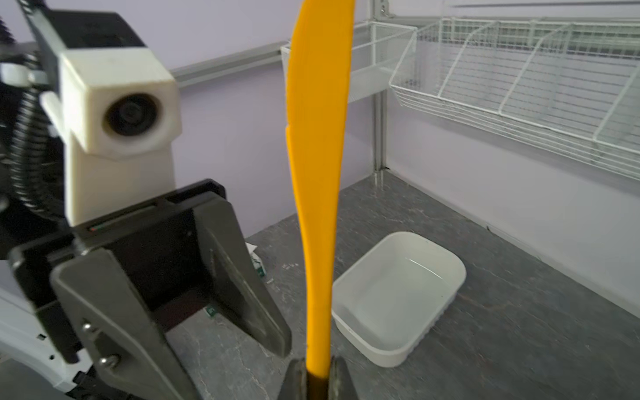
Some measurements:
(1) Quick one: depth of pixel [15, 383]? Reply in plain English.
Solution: The camera is 528 mm from pixel [15, 383].
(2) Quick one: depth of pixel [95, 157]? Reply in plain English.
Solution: The camera is 119 mm from pixel [95, 157].
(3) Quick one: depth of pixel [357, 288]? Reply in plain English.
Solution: The camera is 587 mm from pixel [357, 288].
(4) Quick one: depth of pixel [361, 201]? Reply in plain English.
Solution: The camera is 831 mm from pixel [361, 201].
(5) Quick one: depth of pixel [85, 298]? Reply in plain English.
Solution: The camera is 113 mm from pixel [85, 298].
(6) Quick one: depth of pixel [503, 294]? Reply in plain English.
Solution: The camera is 557 mm from pixel [503, 294].
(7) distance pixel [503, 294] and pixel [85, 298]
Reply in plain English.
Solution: Roughly 633 mm.
